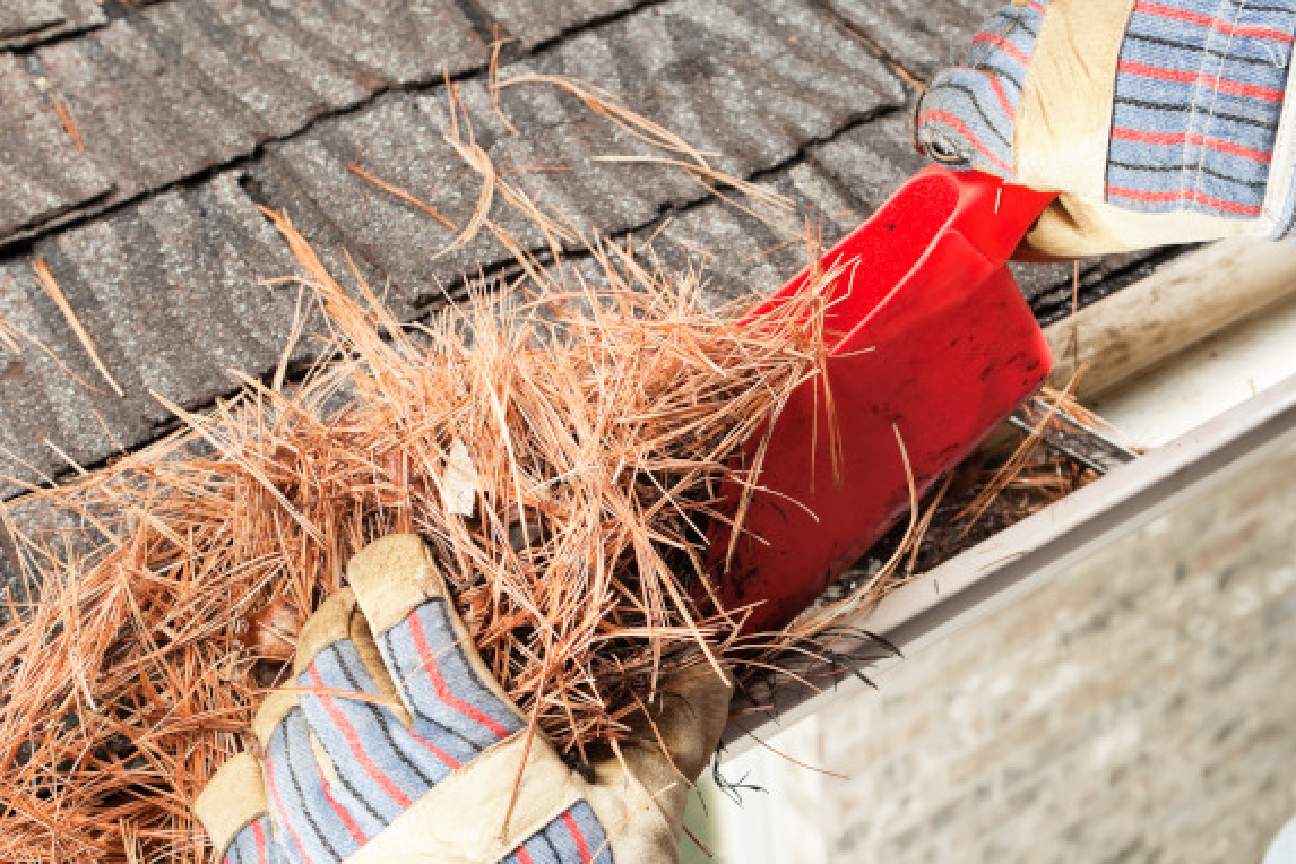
Input: In this image, is the red plastic scoop over 160 cm away from the camera?
Output: No.
Input: the camera and the spot at pixel (659, 378) less than 200 cm apart?
Output: Yes.
Input: Is the spot at pixel (620, 159) out past 40 cm from the camera?
Output: Yes.
Input: What is the distance between the spot at pixel (620, 159) and the red plastic scoop located at (890, 385), measured point to point?
Output: Roughly 19.8 cm.
Input: What's the depth to the spot at pixel (654, 5)?
Output: Roughly 101.5 cm.
Input: Could you check if the spot at pixel (543, 1) is closer to the camera than 200 cm?
Output: Yes.
